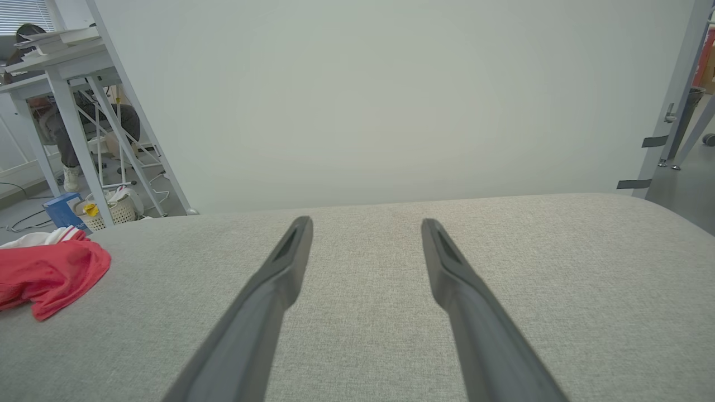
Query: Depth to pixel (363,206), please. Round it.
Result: 45 cm
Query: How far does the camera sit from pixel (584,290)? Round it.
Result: 25 cm
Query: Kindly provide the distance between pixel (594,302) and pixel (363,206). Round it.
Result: 30 cm
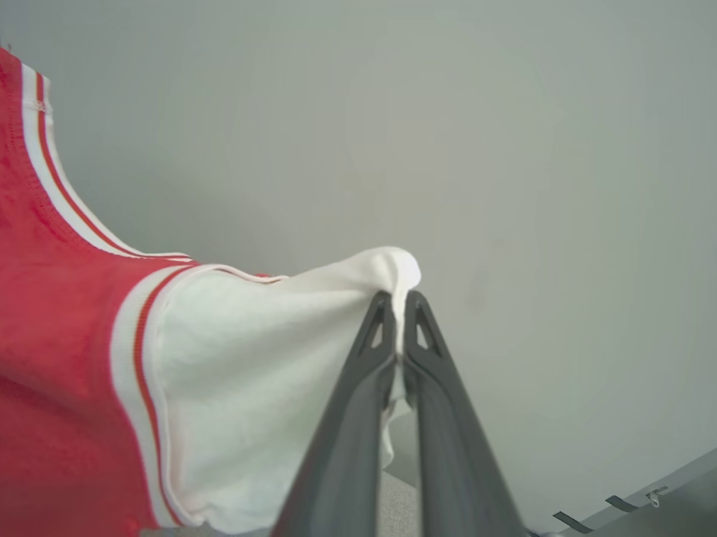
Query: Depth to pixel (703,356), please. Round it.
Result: 34 cm
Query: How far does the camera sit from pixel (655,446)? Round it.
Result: 40 cm
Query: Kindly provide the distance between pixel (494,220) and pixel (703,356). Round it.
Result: 26 cm
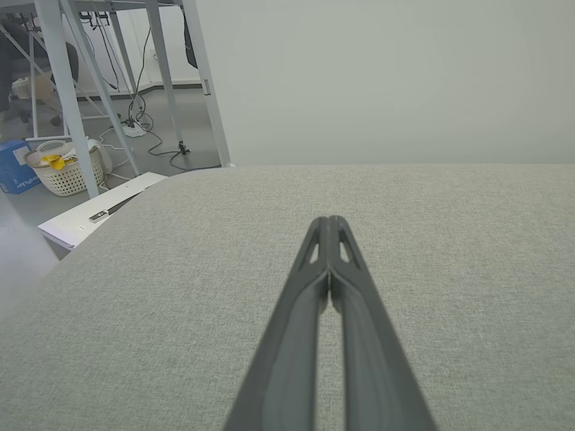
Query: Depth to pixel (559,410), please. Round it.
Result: 15 cm
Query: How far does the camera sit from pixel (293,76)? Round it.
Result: 58 cm
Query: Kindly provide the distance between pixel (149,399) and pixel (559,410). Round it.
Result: 25 cm
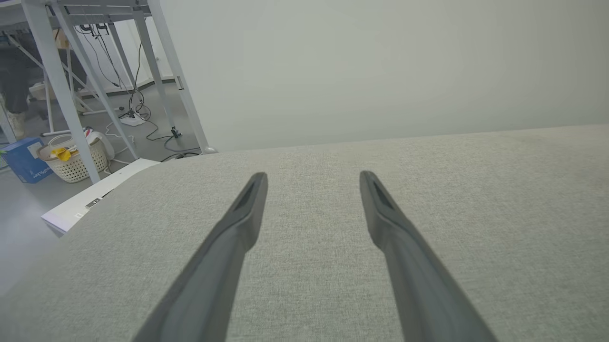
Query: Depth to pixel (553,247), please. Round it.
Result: 18 cm
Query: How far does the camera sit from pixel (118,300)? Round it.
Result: 19 cm
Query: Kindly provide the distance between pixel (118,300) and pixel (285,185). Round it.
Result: 19 cm
